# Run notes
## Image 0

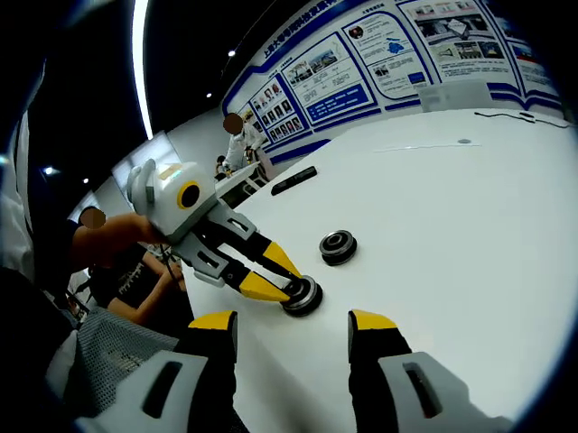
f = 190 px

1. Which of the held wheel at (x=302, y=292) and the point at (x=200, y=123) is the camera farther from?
point at (x=200, y=123)
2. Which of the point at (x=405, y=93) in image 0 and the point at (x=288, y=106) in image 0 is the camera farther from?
point at (x=288, y=106) in image 0
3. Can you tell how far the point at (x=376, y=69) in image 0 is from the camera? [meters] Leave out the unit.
1.37
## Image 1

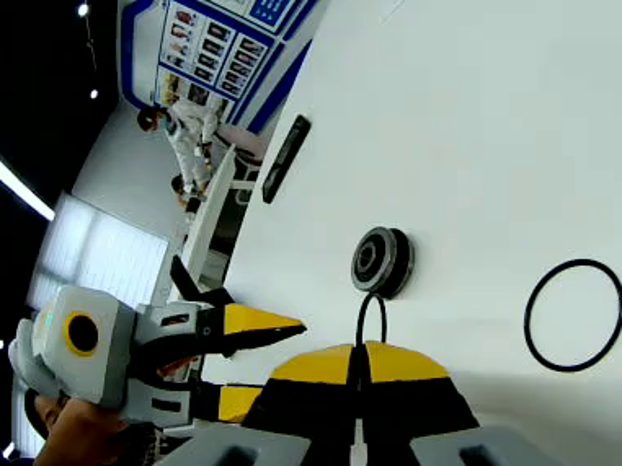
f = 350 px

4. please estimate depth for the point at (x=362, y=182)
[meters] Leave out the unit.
0.30
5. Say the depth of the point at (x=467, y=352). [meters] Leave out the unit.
0.14
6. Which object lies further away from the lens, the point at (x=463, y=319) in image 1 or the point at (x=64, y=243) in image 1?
point at (x=64, y=243) in image 1
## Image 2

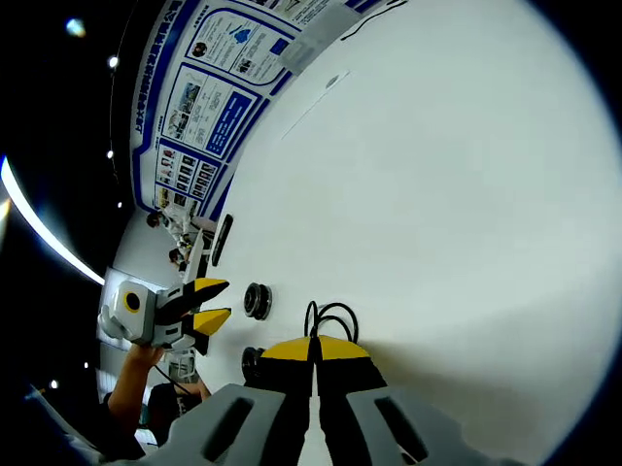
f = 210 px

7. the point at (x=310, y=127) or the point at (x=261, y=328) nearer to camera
point at (x=261, y=328)
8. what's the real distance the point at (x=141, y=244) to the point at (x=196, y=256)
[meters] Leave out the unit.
2.55
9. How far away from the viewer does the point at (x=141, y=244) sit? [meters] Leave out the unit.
2.99
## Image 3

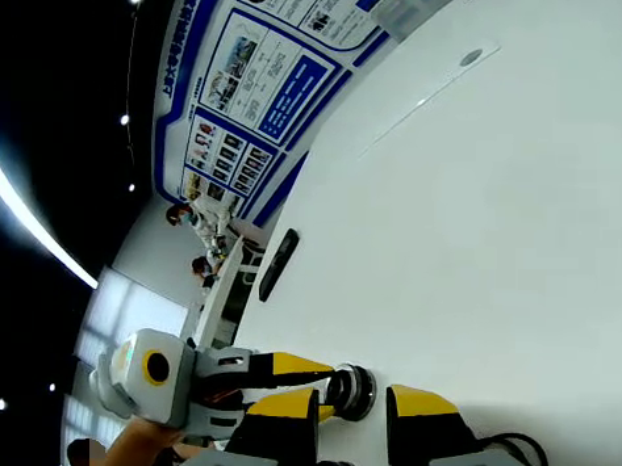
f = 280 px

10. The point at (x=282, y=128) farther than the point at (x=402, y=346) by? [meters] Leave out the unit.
2.32
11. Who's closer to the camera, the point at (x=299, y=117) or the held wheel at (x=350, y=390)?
held wheel at (x=350, y=390)
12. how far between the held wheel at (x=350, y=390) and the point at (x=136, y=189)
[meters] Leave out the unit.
4.51
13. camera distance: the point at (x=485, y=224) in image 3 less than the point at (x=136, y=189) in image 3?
Yes
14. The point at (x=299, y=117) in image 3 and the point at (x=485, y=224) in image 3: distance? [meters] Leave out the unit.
2.44
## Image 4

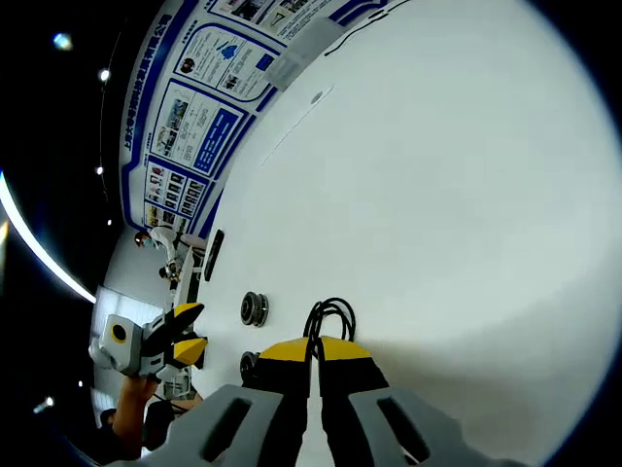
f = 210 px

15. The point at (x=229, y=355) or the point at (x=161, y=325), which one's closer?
point at (x=161, y=325)
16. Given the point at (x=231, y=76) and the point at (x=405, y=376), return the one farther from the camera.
point at (x=231, y=76)
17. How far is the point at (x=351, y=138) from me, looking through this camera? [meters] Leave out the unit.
0.21
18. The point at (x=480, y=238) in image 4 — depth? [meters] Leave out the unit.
0.08
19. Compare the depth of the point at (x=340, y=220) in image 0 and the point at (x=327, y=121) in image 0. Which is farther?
point at (x=327, y=121) in image 0
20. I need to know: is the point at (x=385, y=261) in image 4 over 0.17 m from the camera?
No
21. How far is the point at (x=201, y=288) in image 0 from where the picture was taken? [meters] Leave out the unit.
0.32
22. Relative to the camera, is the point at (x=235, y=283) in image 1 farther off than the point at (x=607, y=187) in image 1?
Yes
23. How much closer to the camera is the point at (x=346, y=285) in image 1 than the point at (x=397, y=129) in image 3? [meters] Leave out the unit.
0.12
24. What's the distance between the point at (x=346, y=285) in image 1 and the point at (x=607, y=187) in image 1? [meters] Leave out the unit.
0.19
